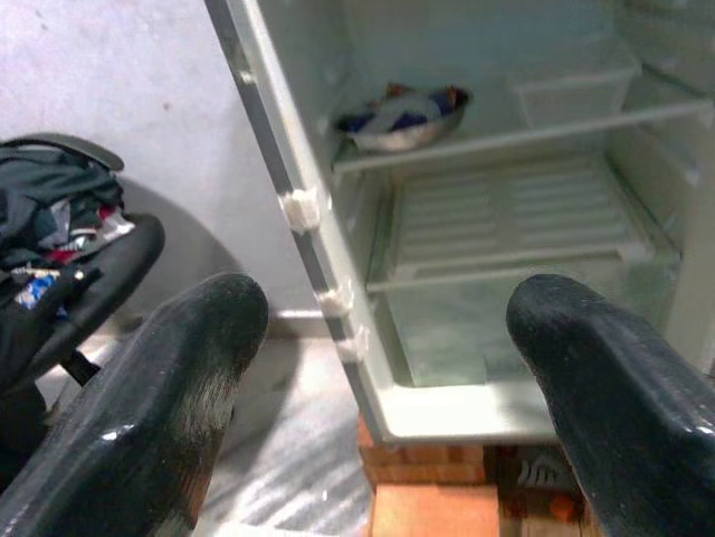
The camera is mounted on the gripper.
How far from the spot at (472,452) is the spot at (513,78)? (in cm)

Close to 56.6 cm.

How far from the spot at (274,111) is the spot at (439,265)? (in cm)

Close to 29.8 cm.

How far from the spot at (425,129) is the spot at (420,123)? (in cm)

Close to 1.1 cm.

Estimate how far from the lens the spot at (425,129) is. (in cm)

It's roughly 49.1 cm from the lens.

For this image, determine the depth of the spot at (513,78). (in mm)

About 480 mm from the camera.

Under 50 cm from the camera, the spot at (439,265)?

No.

